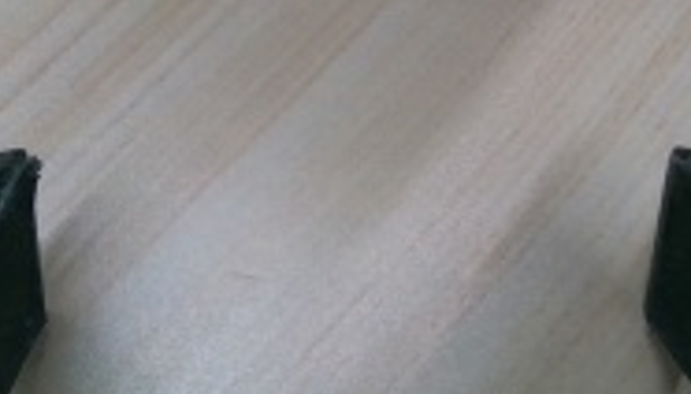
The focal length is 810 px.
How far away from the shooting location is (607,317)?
108mm

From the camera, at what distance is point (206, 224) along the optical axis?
0.108m

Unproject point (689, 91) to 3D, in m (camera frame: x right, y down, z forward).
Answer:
(0.051, -0.016, 0.124)

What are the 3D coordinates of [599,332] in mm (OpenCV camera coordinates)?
(32, 17, 107)

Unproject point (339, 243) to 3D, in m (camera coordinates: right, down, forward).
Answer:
(-0.001, 0.006, 0.109)

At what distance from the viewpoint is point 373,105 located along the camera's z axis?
0.118 metres

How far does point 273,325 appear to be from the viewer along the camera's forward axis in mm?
103

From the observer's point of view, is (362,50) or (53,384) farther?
(362,50)

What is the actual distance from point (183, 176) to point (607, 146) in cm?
6.0

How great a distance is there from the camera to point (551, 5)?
12.9cm

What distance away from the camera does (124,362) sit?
0.099 m

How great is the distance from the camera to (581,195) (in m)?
0.115

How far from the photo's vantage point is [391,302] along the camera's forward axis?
0.347ft

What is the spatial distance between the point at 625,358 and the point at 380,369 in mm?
31

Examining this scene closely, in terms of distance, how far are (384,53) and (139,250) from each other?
0.047 m

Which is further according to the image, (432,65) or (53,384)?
(432,65)

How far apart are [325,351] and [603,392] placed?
0.034 metres

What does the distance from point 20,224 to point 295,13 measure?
0.191 ft

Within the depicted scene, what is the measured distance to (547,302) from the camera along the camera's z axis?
0.108 m

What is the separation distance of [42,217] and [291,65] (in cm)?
4.2
